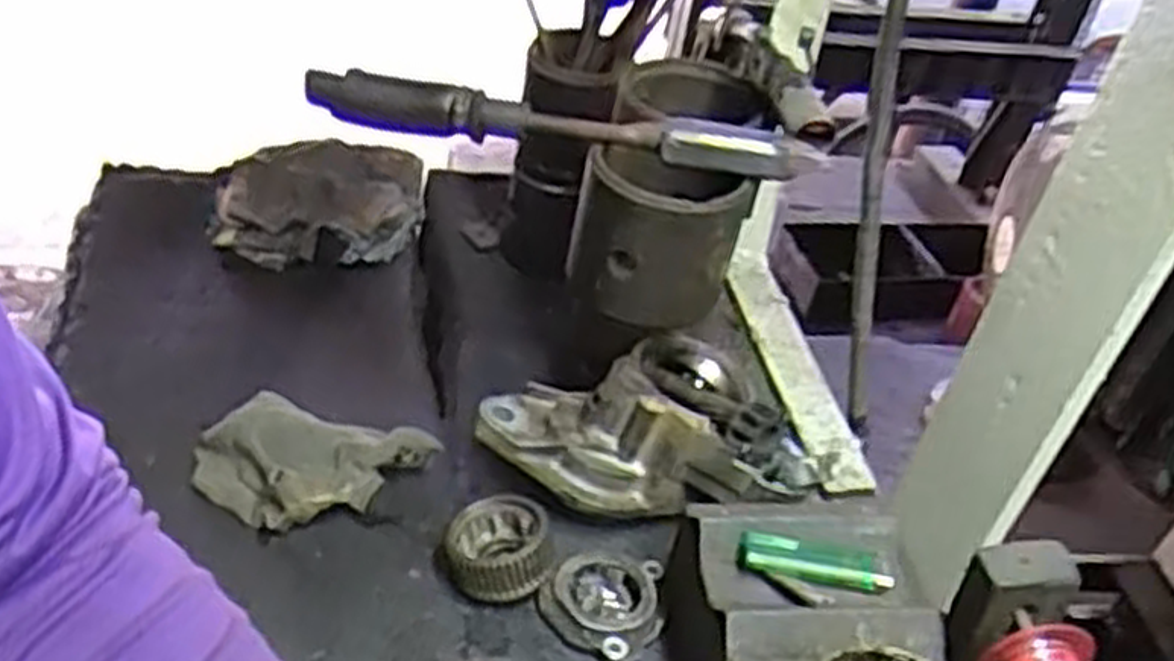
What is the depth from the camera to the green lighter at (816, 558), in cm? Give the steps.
Opposite edges: (738, 551), (895, 579)
True size across the line of sight ≈ 8.4 cm
Apparent size = √((895 − 738)² + (579 − 551)²) = 159 px
Focal length ≈ 1130 px
Depth = focal length × true size ÷ apparent size = 1130 × 8.4 ÷ 159 = 59.7 cm
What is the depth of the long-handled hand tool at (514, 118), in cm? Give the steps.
Opposite edges: (304, 92), (812, 164)
True size across the line of sight ≈ 27.9 cm
Apparent size = √((812 − 304)² + (164 − 92)²) = 513 px
Depth = focal length × true size ÷ apparent size = 1130 × 27.9 ÷ 513 = 61.5 cm
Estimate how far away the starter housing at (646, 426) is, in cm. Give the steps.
Opposite edges: (489, 450), (777, 411)
True size across the line of sight ≈ 18.2 cm
Apparent size = √((777 − 489)² + (450 − 411)²) = 291 px
Depth = focal length × true size ÷ apparent size = 1130 × 18.2 ÷ 291 = 70.7 cm
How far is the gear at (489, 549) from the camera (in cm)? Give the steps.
Opposite edges: (439, 549), (552, 549)
True size across the line of sight ≈ 6.8 cm
Apparent size = 552 − 439 = 113 px
Depth = focal length × true size ÷ apparent size = 1130 × 6.8 ÷ 113 = 68.0 cm
